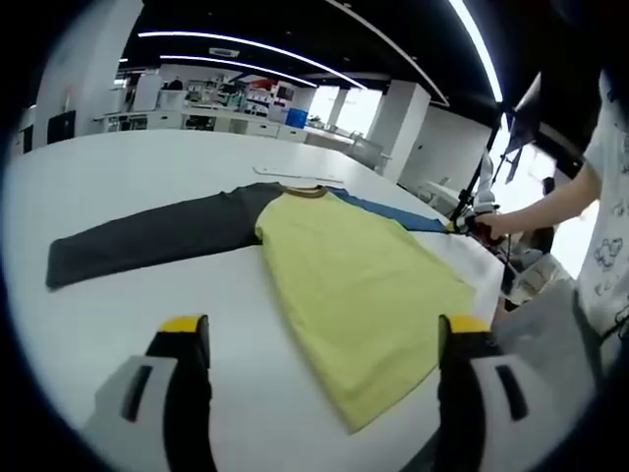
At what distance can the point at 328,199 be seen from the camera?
47.4 centimetres

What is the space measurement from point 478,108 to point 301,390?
5.33 metres

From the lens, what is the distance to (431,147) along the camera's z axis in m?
4.32

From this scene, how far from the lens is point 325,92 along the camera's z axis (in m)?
6.00

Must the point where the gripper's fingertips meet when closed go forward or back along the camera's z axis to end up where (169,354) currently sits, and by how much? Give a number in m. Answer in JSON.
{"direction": "back", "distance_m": 0.068}

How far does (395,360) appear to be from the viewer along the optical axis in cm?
16.9

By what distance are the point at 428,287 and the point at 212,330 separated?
0.31 m

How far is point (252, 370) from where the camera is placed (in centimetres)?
13.0

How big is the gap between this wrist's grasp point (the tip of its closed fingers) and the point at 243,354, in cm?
8.2

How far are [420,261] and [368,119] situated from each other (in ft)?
19.09

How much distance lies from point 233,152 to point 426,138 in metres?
5.22

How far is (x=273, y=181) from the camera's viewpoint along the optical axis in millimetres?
483

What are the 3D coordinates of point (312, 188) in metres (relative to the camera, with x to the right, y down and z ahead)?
(-0.026, -0.105, 0.505)

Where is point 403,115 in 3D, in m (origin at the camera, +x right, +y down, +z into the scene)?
(1.710, -2.433, 3.652)

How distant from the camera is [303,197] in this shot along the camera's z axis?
0.43m

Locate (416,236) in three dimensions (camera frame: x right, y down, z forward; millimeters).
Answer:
(232, 14, 476)

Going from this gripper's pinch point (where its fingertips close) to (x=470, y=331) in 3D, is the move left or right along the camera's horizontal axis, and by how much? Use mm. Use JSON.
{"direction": "right", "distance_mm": 76}

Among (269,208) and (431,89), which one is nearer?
(269,208)

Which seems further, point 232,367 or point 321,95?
point 321,95

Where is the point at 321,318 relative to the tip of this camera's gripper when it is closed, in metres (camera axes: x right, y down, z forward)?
(0.002, 0.037, 0.072)

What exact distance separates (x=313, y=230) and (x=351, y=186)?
365mm

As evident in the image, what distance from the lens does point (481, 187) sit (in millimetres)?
761

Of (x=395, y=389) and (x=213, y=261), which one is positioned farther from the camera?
(x=213, y=261)

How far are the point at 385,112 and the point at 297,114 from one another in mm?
2627

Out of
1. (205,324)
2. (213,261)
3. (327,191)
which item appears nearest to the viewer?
(205,324)

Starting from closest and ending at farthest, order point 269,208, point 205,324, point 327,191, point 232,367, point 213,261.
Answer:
point 205,324 → point 232,367 → point 213,261 → point 269,208 → point 327,191

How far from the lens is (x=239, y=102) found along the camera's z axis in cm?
489.1
